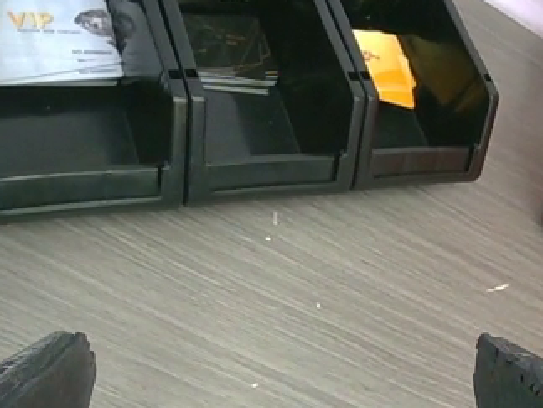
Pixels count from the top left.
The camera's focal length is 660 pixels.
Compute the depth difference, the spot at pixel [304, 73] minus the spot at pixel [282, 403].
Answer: 9.0 centimetres.
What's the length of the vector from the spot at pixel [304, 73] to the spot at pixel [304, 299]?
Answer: 16.1 centimetres.
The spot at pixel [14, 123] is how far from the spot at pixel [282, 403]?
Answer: 23.6 centimetres.
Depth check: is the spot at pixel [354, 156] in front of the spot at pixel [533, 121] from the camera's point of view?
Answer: Yes.
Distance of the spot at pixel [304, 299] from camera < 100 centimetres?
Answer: Yes.
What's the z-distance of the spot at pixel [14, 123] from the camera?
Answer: 41.4 centimetres.
